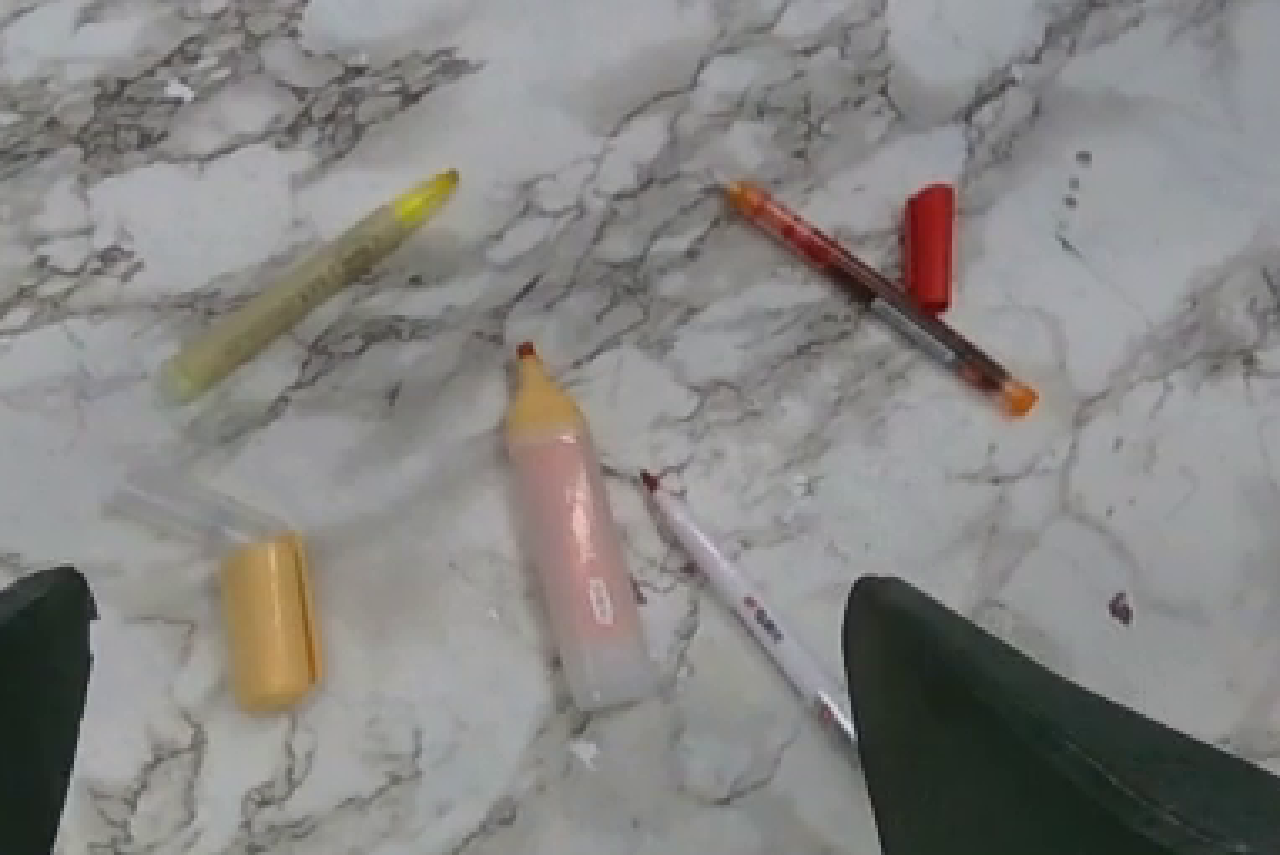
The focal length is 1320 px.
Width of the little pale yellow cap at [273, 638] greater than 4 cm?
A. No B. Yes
A

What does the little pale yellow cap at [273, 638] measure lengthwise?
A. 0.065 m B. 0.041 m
B

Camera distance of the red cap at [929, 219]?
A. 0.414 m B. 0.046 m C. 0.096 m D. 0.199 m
A

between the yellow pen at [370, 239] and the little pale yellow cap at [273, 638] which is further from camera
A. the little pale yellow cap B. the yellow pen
B

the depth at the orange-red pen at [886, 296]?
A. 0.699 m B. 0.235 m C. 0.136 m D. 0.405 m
D

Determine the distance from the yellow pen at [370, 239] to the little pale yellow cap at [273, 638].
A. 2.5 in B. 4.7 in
B

